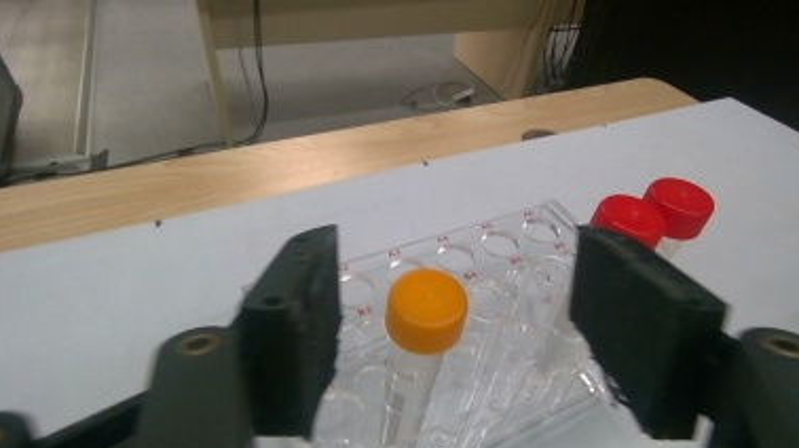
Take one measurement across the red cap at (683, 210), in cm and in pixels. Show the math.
Physical size: about 2.1 cm
Edge pixels: (654, 182), (701, 228)
Size in pixels = sqrt((701 - 654)^2 + (228 - 182)^2) = 66 px
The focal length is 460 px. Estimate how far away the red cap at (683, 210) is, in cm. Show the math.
Distance from the camera = focal length * physical size / size in pixels = 460 * 2.1 / 66 = 14.6 cm
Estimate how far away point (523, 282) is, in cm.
19.4
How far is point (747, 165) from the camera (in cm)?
41.8
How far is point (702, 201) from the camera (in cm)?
14.8
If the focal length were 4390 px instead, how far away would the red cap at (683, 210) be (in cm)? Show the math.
Distance from the camera = focal length * physical size / size in pixels = 4390 * 2.1 / 66 = 139.7 cm
